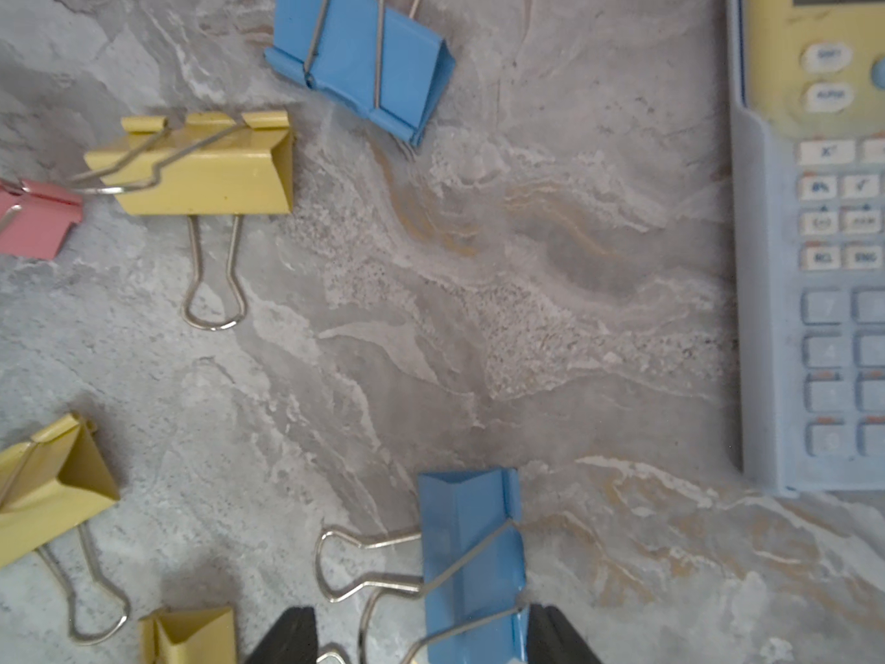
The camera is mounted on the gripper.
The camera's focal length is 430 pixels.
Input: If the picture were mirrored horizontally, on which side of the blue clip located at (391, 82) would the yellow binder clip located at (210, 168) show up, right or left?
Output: right
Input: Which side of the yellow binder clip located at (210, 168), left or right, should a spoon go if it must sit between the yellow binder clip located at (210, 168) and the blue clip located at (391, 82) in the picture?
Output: right
